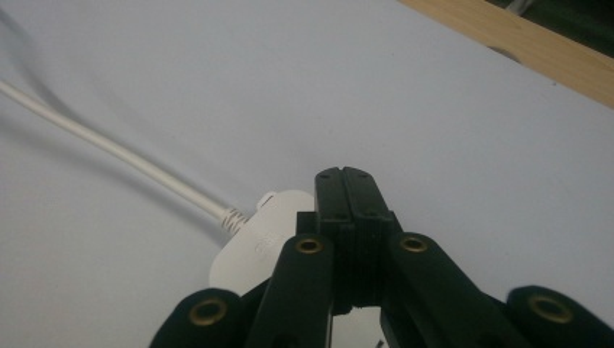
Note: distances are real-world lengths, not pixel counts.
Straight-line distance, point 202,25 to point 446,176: two hundred thirty-three millimetres.
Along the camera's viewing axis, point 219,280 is one hundred forty-two millimetres out.
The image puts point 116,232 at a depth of one hundred eighty-two millimetres.
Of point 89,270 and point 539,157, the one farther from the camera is point 539,157.
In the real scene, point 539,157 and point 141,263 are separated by two hundred sixty-seven millimetres, point to point.
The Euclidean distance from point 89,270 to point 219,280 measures eighty-five millimetres.
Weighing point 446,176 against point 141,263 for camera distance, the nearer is point 141,263.
